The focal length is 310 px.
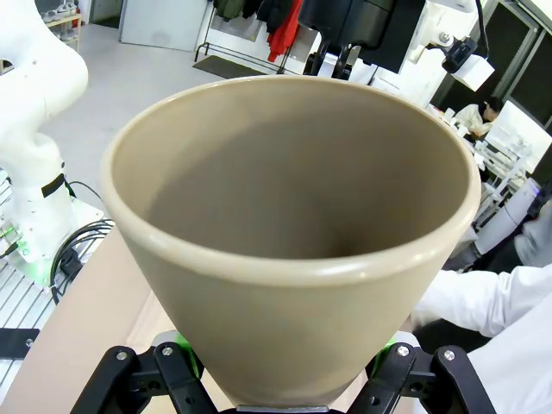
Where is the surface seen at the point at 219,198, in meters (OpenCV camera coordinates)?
(-0.023, -0.006, 0.118)

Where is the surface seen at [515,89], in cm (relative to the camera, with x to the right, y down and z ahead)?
(289.6, -154.1, 284.4)

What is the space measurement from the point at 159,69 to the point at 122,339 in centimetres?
329.7

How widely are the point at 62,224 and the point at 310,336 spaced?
644 mm

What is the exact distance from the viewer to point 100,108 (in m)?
2.18

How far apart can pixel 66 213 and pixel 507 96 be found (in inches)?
169.56

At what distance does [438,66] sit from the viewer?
3.06 metres

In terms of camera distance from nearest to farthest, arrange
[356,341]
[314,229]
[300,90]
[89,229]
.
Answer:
1. [356,341]
2. [300,90]
3. [314,229]
4. [89,229]

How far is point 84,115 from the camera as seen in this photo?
80.76 inches

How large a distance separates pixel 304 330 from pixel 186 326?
31 millimetres

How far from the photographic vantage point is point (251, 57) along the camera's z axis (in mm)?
3489

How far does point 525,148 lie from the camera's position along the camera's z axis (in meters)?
2.04

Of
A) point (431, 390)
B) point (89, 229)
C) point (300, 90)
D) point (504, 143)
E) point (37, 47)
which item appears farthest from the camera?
point (504, 143)

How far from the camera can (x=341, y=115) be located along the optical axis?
0.343ft

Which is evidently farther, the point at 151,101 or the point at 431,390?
the point at 151,101

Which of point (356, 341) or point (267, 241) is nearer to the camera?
point (356, 341)

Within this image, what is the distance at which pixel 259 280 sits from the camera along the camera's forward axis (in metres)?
0.05

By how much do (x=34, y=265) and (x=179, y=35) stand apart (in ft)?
12.32

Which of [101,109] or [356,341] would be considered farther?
[101,109]

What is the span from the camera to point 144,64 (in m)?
2.95

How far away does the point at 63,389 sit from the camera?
289mm

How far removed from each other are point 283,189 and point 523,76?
167.87 inches

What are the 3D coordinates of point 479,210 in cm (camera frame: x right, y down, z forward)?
(189.1, -4.3, 254.1)
